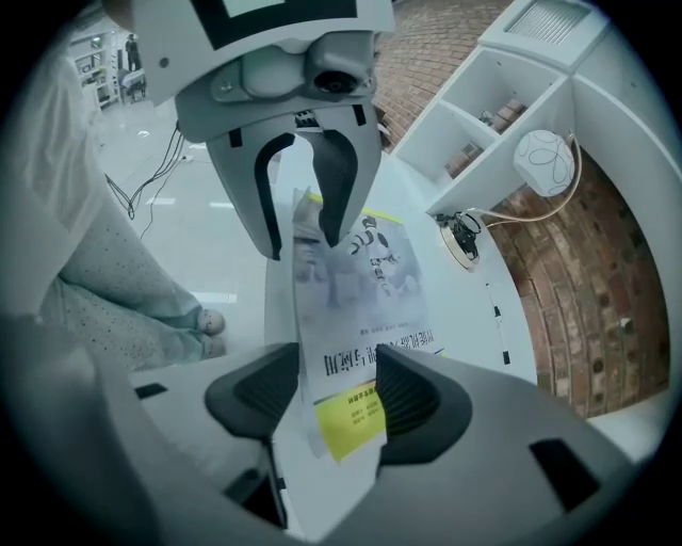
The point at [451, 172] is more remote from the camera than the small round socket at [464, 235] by 9 in.
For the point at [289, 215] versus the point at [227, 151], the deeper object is the point at [289, 215].
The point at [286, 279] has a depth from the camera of 6 in.
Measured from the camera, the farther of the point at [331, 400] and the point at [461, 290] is the point at [461, 290].
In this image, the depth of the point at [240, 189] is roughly 3 in.
